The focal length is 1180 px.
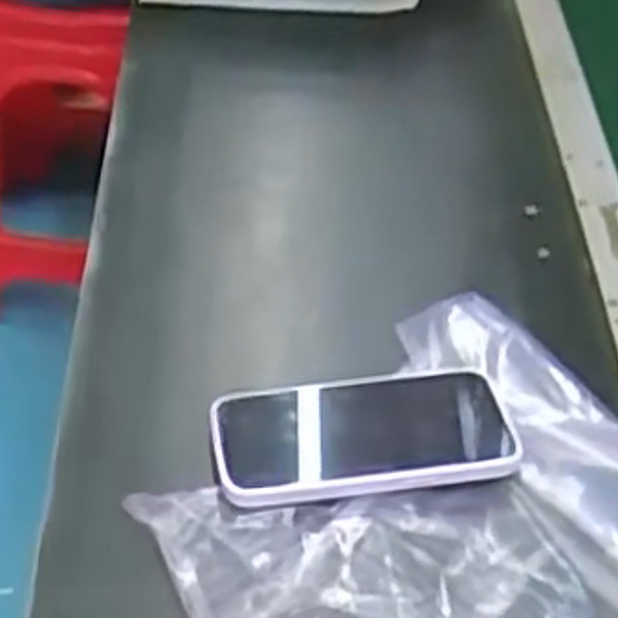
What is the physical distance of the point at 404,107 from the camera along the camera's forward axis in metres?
0.832

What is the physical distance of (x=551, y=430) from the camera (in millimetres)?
600

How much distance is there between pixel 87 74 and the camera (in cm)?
156.1

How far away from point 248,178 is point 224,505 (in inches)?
12.36

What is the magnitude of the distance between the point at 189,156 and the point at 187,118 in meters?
0.029

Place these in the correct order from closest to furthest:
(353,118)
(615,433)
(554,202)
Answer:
(615,433), (554,202), (353,118)

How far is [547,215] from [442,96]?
0.391 feet

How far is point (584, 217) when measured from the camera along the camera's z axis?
2.478 ft

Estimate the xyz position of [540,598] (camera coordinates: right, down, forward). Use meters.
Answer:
(0.102, 0.127, 0.514)

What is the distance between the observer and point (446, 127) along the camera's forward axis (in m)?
0.811

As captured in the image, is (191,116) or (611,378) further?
(191,116)

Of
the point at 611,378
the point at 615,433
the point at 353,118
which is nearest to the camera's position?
the point at 615,433

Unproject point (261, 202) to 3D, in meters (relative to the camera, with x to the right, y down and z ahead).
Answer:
(-0.033, -0.070, 0.807)

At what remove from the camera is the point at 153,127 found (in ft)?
2.749

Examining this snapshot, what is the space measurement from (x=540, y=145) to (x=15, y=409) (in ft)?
3.427

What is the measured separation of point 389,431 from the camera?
62.5 cm

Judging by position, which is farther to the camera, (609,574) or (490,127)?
(490,127)

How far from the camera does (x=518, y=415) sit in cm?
61.5

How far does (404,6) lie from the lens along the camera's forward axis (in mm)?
969

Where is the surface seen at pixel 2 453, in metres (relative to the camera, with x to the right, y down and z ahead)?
(-0.426, 0.200, 1.602)

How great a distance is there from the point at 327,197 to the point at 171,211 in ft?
0.353

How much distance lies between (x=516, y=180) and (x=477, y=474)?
0.255m

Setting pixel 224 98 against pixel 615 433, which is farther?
pixel 224 98
